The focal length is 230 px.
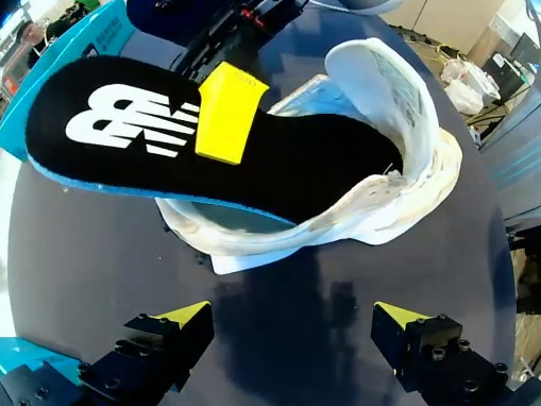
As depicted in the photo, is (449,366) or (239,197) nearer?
(449,366)

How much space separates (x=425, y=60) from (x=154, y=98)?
2.447m

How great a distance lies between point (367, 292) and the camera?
18.7cm

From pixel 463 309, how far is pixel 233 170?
11.29 inches

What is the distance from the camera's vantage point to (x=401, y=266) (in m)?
0.192

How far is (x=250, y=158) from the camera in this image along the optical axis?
0.096 m

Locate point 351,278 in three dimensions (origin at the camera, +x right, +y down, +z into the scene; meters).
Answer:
(0.075, 0.071, 0.192)

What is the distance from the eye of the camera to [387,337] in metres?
0.081

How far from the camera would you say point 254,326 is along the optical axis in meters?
0.182

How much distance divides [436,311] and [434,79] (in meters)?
0.395

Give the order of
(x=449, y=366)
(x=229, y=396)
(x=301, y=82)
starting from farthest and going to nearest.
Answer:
(x=301, y=82), (x=229, y=396), (x=449, y=366)

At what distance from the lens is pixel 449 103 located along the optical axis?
0.268 meters

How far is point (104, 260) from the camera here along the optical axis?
8.15 inches

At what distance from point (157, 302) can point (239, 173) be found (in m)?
0.180

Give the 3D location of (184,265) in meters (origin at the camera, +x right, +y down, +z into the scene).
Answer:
(-0.085, 0.059, 0.203)

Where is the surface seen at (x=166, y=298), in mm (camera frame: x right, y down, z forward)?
(-106, 92, 193)

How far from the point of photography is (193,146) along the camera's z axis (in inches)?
3.26

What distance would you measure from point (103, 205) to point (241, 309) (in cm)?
21.5

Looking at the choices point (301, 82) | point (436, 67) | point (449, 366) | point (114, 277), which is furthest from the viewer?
point (436, 67)

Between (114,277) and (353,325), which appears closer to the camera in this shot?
(353,325)

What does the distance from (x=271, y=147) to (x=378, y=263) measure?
0.163 m

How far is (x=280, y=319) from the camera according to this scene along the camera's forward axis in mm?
184

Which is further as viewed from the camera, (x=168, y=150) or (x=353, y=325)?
(x=353, y=325)
